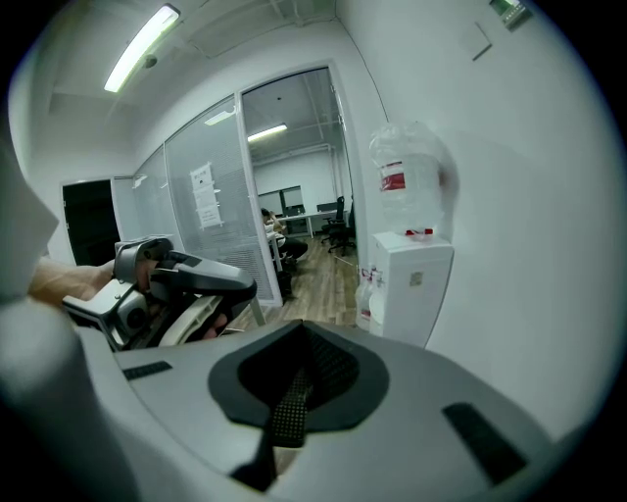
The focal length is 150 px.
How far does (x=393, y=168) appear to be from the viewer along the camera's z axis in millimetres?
445

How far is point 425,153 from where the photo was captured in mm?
368

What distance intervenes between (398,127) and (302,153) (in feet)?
15.793

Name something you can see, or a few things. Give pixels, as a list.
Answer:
- dark perforated strip [286,413]

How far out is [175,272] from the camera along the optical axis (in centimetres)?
12.3

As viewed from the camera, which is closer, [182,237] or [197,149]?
[197,149]

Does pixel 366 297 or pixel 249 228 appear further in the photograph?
pixel 249 228

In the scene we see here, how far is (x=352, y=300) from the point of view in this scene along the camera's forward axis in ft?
4.863

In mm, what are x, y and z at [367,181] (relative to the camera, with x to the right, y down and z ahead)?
(460, -522, 1035)

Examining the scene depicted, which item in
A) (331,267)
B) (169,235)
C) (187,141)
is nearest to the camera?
(187,141)

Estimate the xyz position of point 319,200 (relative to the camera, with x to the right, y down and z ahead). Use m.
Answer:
(0.396, -1.639, 4.766)

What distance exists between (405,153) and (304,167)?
15.700 ft

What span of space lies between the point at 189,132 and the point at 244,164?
3.045ft

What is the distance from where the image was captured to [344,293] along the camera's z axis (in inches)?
64.35

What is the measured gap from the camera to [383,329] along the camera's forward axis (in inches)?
23.42

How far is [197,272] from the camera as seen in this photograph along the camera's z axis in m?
0.130

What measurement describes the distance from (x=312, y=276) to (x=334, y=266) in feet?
1.430

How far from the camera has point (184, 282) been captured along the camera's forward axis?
0.413ft
